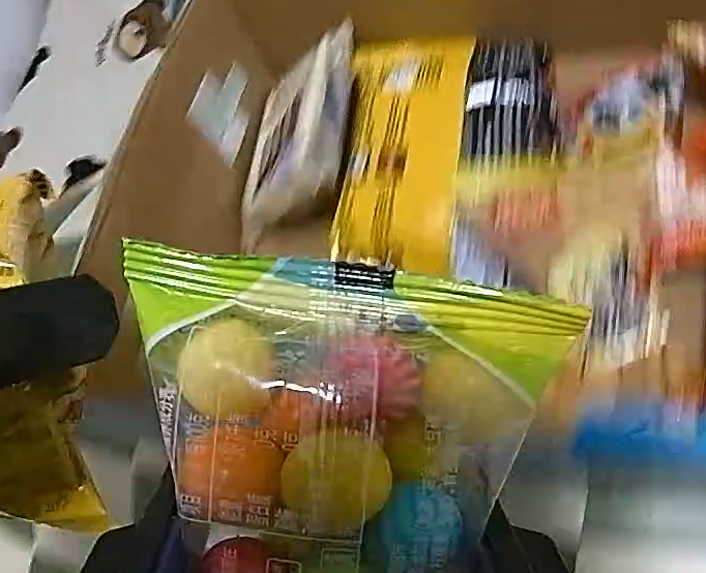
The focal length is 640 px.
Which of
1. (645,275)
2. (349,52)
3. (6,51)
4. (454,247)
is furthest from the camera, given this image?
(6,51)

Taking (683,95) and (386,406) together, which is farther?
(683,95)

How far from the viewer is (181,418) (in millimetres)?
93

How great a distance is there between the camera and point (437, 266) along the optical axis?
0.904 feet

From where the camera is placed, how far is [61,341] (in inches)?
4.49

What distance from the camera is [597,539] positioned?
0.231 metres

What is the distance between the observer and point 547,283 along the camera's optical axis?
0.236 m

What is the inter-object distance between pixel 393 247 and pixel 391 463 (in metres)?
0.199

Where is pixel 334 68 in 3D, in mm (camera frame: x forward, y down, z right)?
(333, -118, -9)

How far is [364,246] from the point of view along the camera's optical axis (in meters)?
0.291

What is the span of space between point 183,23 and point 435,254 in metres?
0.185

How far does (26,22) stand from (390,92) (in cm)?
119.6

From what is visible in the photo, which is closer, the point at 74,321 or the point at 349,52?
the point at 74,321

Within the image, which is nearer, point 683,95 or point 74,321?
point 74,321

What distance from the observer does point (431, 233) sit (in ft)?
0.913

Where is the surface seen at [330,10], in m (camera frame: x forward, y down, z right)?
(0.331, -0.152, -0.011)

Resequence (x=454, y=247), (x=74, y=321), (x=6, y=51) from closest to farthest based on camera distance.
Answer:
(x=74, y=321)
(x=454, y=247)
(x=6, y=51)

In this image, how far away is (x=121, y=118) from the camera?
999 millimetres

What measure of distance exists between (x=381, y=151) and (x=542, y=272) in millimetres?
104

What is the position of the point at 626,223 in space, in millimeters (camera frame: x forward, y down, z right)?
(229, -24, 105)

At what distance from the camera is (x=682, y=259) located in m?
0.230

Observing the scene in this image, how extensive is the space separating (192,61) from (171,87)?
2.4 cm

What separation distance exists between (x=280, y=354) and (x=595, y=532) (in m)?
0.200
